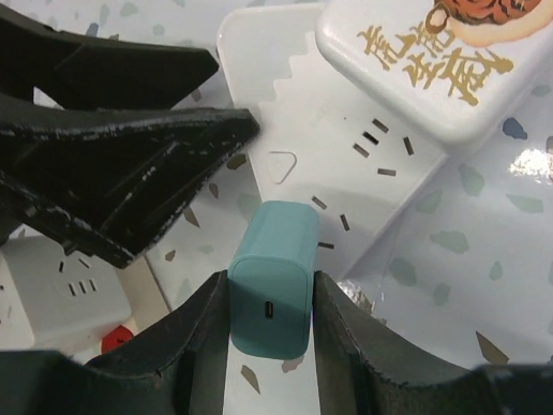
- Compute the depth of the spot at pixel (534, 344) in camera coordinates. In cm, please.
- 17.7 cm, roughly.
- Distance of the spot at pixel (6, 76) from the lens, in cm?
- 19.7 cm.
- Does the gap between the lens and the spot at pixel (240, 116) exceed 7 cm?
- yes
- closer to camera: the spot at pixel (138, 216) or the spot at pixel (388, 42)?
- The spot at pixel (388, 42), I think.
